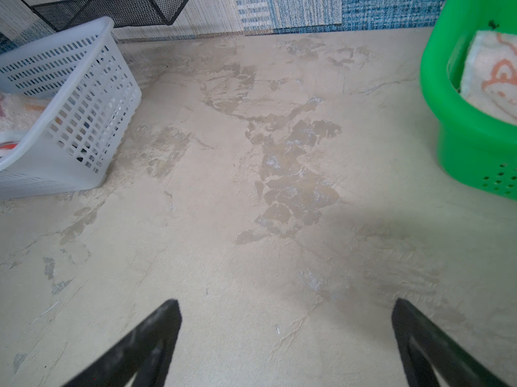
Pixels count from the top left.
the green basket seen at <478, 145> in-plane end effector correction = right 0.108 m / up 0.054 m
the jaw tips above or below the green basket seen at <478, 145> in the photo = below
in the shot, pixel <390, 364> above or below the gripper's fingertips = below
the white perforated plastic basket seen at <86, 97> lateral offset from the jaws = left 0.271 m
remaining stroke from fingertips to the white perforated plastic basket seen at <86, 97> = 0.262 m
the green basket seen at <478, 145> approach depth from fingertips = 0.056 m
